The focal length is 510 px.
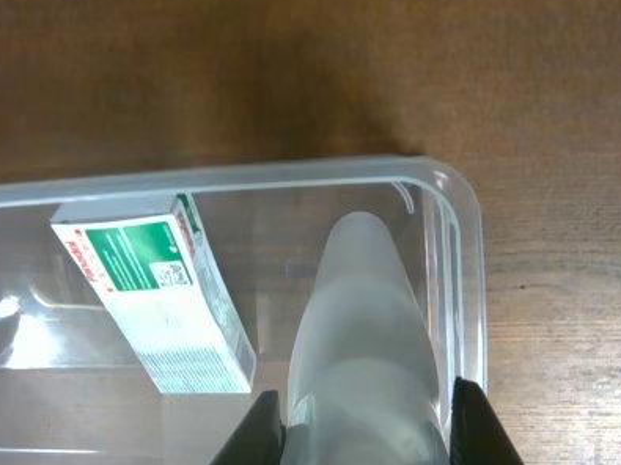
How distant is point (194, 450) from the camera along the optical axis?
316 mm

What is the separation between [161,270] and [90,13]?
5.37 inches

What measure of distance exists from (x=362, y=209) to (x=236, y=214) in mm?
65

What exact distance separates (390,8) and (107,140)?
156mm

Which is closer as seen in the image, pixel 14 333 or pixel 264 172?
pixel 264 172

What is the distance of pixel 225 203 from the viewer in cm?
26.8

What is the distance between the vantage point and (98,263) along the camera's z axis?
0.213m

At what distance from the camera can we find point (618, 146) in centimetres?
23.0

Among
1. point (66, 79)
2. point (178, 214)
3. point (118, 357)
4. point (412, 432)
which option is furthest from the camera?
point (118, 357)

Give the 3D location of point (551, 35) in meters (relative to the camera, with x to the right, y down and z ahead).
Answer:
(0.108, -0.088, 0.221)

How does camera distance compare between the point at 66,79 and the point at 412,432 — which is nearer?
the point at 412,432

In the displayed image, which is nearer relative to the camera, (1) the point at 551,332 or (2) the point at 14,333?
(1) the point at 551,332

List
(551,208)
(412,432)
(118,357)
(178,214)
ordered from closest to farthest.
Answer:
(412,432) → (178,214) → (551,208) → (118,357)

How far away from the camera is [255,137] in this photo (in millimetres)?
256

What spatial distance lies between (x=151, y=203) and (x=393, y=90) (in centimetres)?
12.2

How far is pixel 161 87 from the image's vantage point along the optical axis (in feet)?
0.842

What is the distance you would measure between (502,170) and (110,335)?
234mm

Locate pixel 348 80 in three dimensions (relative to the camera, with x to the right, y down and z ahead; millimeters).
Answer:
(18, -72, 241)

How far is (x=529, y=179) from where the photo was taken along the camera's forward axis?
0.240 m

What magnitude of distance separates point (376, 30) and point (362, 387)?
0.624 ft

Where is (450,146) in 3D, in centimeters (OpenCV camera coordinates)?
(6.7, -4.1, 24.2)

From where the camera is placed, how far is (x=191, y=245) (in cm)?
21.1

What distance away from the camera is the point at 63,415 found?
1.062 ft
